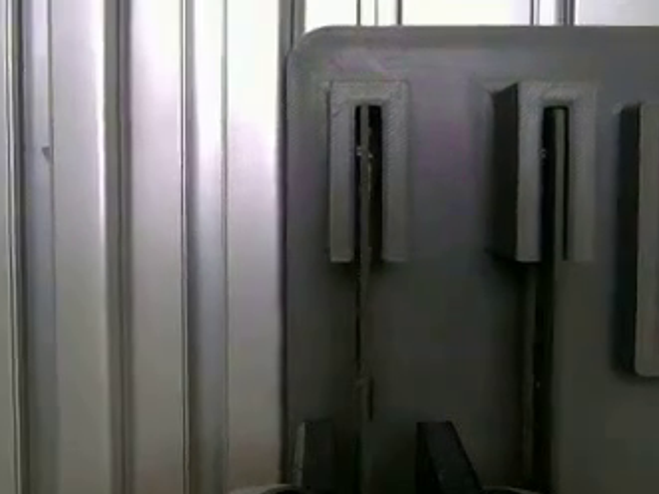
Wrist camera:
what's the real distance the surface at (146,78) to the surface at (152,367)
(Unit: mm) 68
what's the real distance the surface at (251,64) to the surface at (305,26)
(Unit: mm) 15
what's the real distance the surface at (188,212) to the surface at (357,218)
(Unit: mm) 49
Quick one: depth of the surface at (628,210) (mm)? 170
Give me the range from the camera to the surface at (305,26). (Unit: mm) 180
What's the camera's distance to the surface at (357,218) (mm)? 152
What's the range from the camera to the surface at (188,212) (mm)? 183
